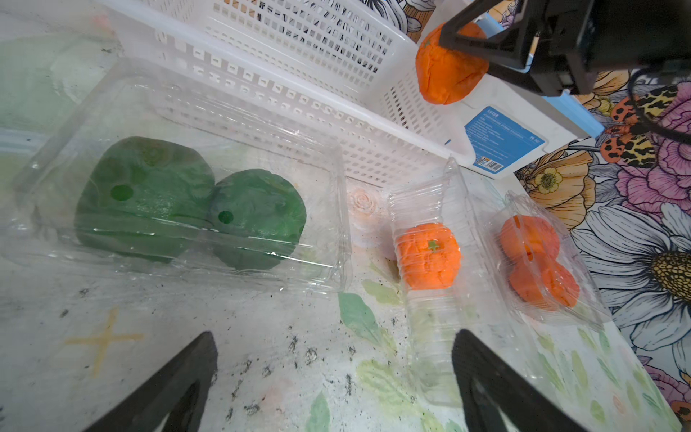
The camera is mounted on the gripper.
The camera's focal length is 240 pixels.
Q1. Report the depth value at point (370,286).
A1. Close to 23.7 cm.

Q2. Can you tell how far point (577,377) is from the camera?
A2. Somewhere near 32.9 cm.

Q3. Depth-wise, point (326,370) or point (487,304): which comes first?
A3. The closer one is point (326,370).

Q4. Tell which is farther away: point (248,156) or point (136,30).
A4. Point (248,156) sits farther back.

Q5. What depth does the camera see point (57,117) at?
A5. About 17.9 cm from the camera.

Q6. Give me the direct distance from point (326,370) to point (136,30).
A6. Around 24.3 cm, point to point.

